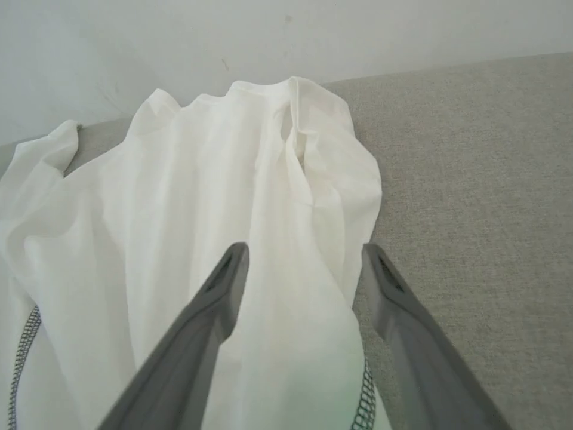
camera-to-garment near (194, 197) distance: 229 millimeters
farther of the spot at (529, 384) and the spot at (547, 76): the spot at (547, 76)
the spot at (235, 133) vs the spot at (203, 90) closest: the spot at (235, 133)
camera-to-spot at (538, 187) distance: 181 millimeters
the spot at (52, 40) depth estimate: 513 millimeters
Euclidean distance the spot at (547, 76) to the garment near (194, 197): 357 millimeters
depth at the spot at (275, 95): 301 millimeters
